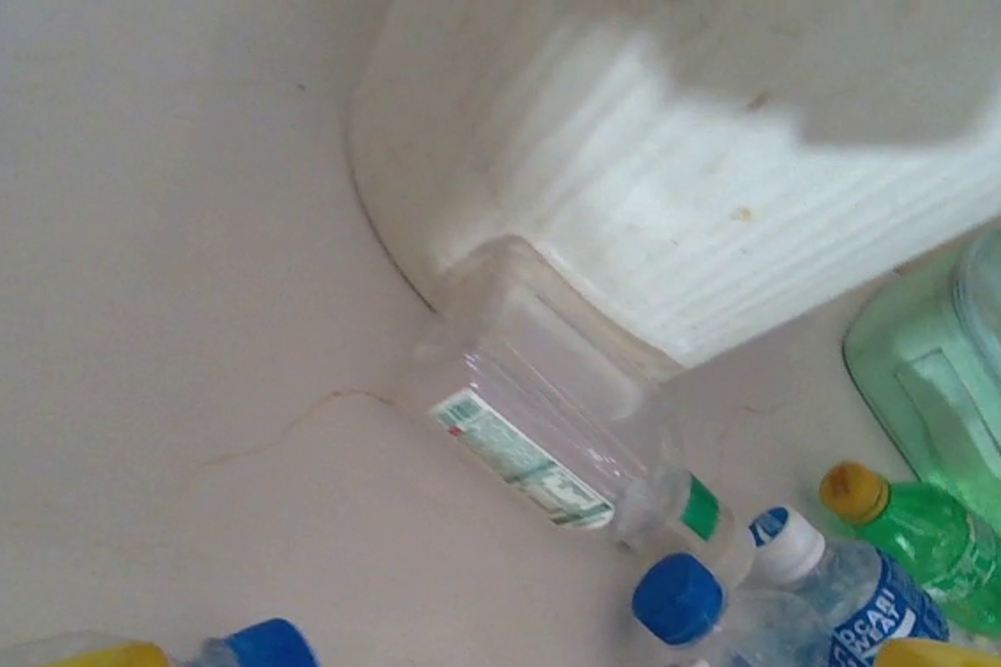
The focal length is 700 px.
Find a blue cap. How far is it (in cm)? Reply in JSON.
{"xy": [677, 597], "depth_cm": 25.5}
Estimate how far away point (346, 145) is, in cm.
30.6
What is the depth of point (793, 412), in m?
0.437
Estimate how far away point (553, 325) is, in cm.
24.8
